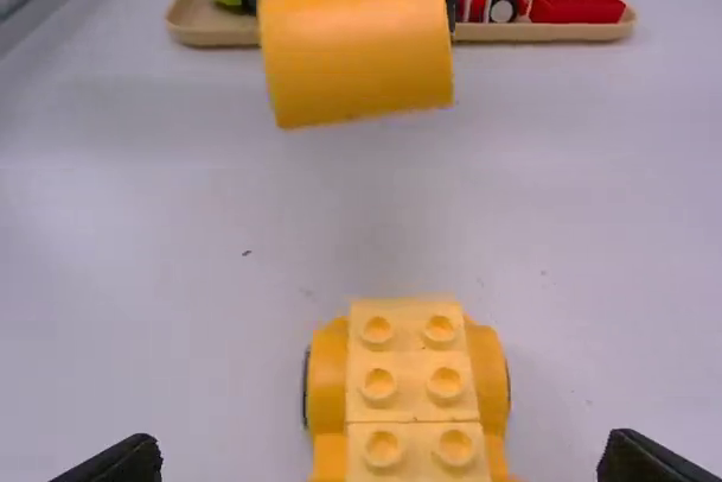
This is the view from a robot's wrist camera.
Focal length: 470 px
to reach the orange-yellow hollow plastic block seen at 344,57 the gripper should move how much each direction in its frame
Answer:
0.01 meters to the left, 0.07 meters up and 0.02 meters forward in the gripper frame.
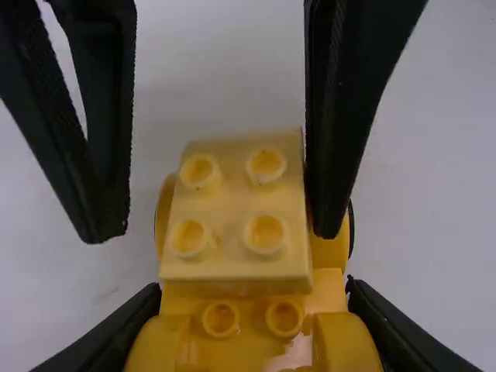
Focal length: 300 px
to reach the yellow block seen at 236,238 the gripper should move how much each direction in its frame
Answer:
0.00 meters to the left, 0.03 meters up and 0.01 meters back in the gripper frame.
